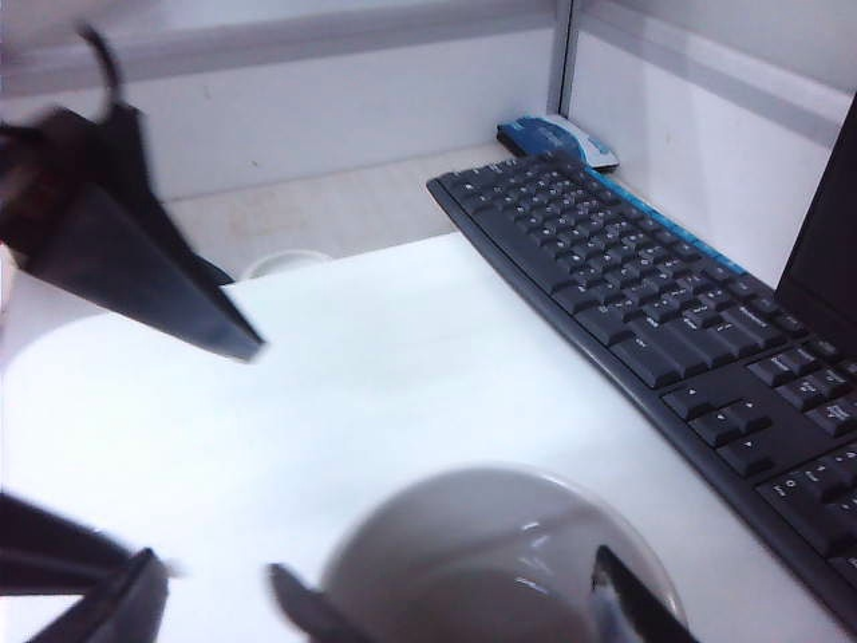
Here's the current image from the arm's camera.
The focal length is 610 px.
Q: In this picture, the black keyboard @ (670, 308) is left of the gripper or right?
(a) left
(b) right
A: (b)
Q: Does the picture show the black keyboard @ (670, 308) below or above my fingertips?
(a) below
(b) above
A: (b)
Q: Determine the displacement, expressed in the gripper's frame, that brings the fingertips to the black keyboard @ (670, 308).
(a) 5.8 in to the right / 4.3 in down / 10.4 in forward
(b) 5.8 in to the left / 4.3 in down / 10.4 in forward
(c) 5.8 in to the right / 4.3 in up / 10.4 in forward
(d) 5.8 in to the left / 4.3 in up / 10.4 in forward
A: (a)
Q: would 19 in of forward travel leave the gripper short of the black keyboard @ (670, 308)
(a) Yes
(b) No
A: (b)
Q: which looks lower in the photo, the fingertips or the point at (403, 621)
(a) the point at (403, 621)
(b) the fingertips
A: (a)
